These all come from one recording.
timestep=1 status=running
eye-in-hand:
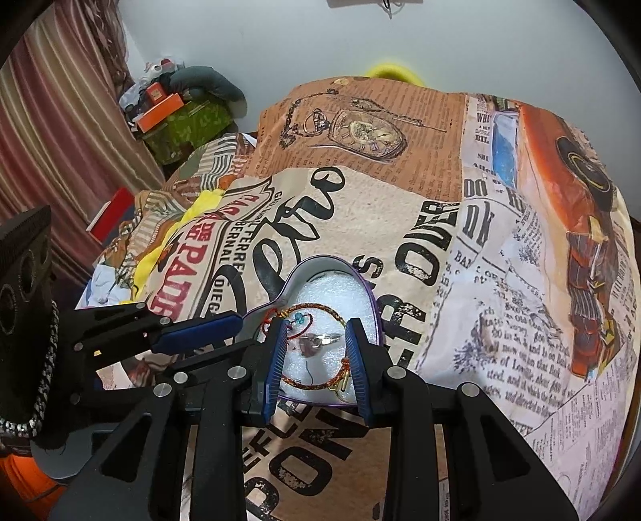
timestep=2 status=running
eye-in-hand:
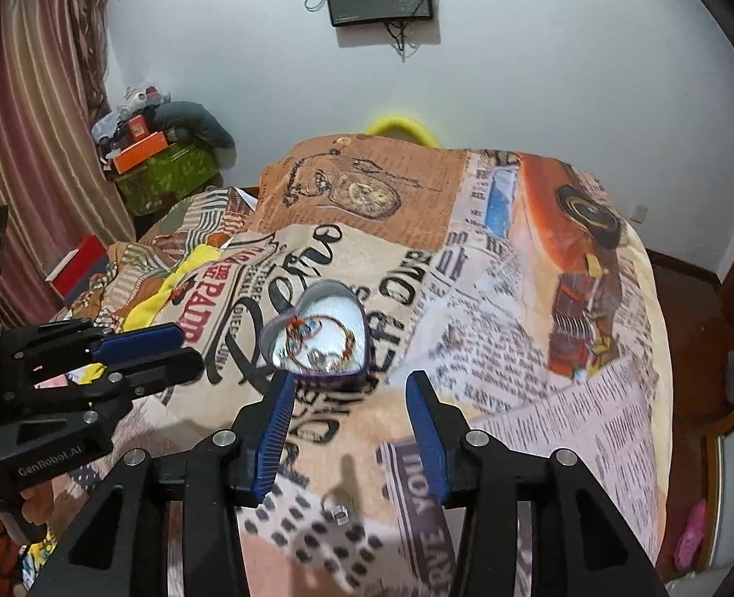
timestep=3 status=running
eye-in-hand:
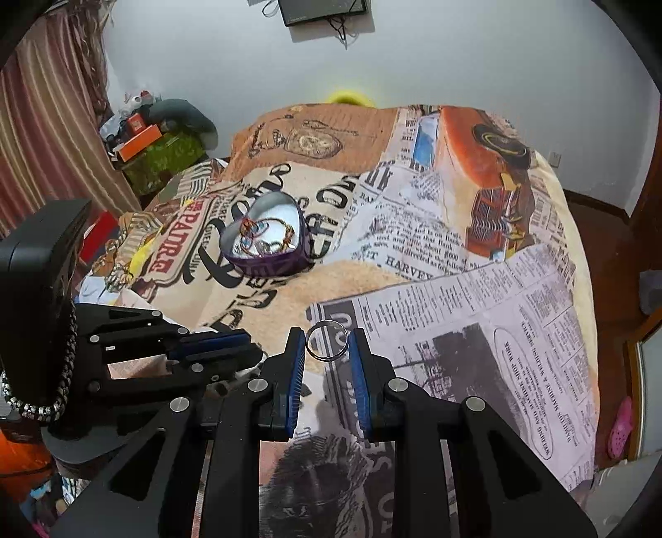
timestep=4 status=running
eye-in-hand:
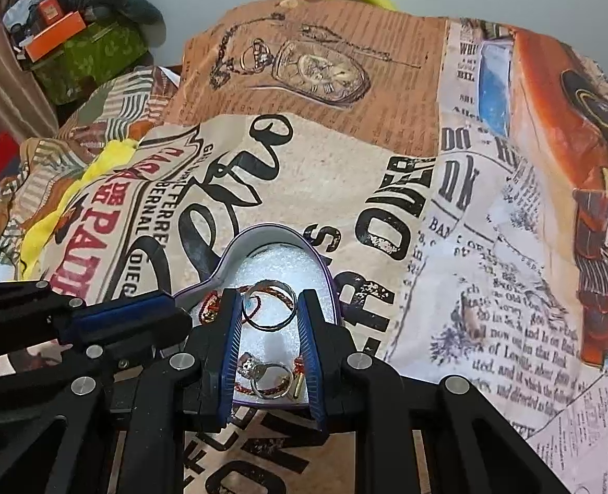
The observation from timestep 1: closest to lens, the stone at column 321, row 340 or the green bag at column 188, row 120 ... stone
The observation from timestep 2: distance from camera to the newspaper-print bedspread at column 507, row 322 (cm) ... 31.1
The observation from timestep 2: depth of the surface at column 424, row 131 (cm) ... 115.2
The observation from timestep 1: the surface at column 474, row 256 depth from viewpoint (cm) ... 18.9
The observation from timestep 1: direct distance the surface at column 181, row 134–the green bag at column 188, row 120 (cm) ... 9.8
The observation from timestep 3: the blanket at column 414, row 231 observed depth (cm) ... 26.0
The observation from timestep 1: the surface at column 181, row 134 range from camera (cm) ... 111.6
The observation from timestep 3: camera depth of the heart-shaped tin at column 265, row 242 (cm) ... 26.0
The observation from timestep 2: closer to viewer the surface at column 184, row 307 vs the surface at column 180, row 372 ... surface at column 180, row 372
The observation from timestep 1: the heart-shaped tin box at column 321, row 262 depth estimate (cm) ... 17.0
